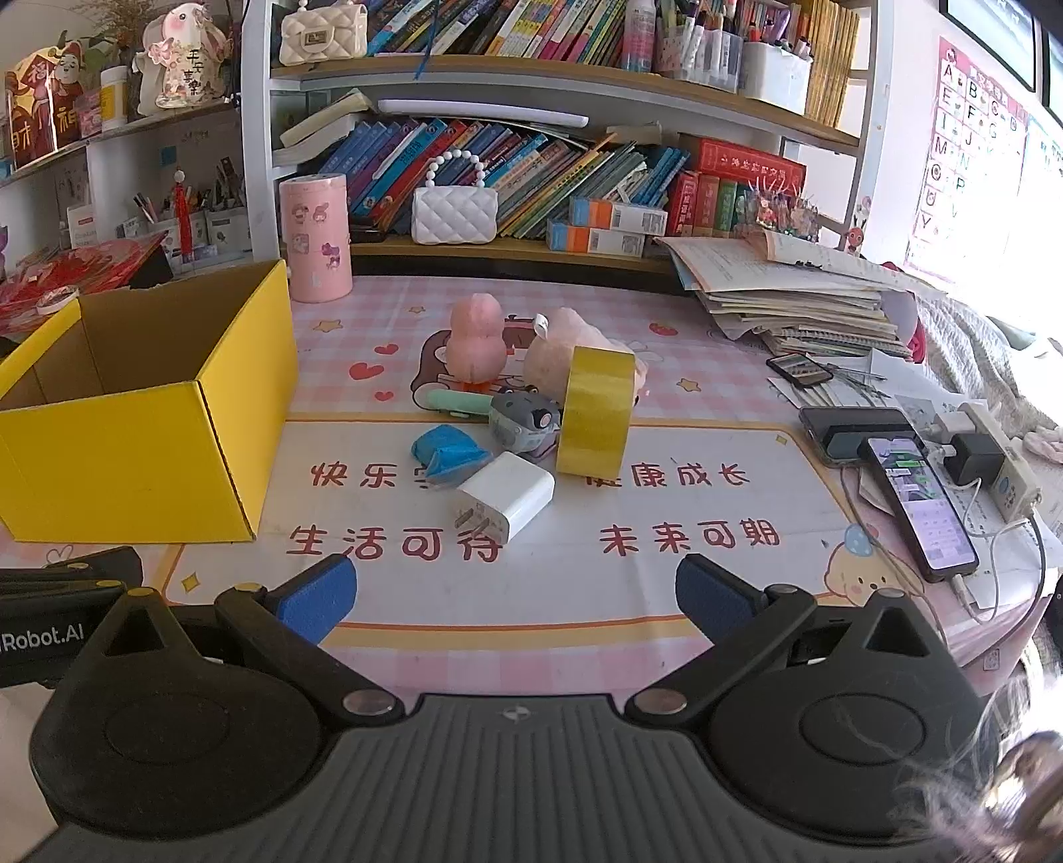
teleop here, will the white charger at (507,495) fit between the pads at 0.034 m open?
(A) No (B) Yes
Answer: A
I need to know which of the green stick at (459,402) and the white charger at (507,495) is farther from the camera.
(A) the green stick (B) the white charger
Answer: A
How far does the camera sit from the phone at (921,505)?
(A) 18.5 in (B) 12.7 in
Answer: B
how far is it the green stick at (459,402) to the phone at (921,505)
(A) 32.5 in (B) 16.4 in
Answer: B
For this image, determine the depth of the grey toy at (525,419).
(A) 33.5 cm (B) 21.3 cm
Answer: A
